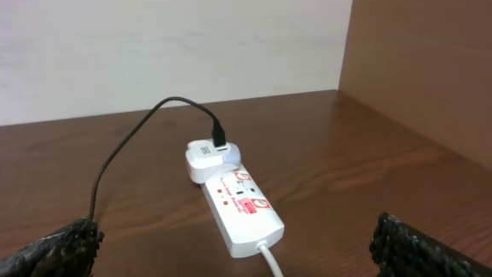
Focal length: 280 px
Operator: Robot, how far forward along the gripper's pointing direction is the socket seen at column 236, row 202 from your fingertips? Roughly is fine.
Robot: approximately 19 centimetres
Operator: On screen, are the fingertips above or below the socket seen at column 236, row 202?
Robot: below
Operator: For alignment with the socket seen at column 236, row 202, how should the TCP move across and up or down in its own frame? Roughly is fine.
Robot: 1 centimetre right, 12 centimetres down
